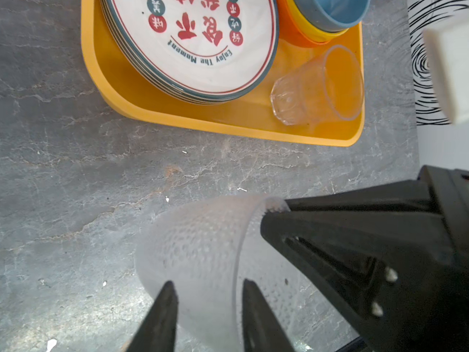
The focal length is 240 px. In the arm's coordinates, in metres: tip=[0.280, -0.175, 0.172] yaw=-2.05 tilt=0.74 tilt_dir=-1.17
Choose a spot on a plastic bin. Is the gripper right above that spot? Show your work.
Plastic bin: at (204, 124)
Spot straight below the gripper: (121, 222)
Offset right in the image ≈ 0.051 m
Offset up in the image ≈ 0.083 m
Image right, in the arm's axes = (cos(yaw), sin(yaw)) = (cos(-2.05), sin(-2.05)) = (-0.461, -0.887)
Image up, in the arm's axes = (-sin(yaw), cos(yaw)) = (0.887, -0.461)
Move = offset right × image right + offset up × image up = 0.051 × (-0.461, -0.887) + 0.083 × (0.887, -0.461) = (0.050, -0.084) m
Goal = tip + move = (0.280, -0.175) + (0.050, -0.084) = (0.330, -0.259) m
Distance to move = √(0.050² + (-0.084)²) = 0.098 m
Lined up (within 0.02 m)? 0.098 ≥ 0.02, so no
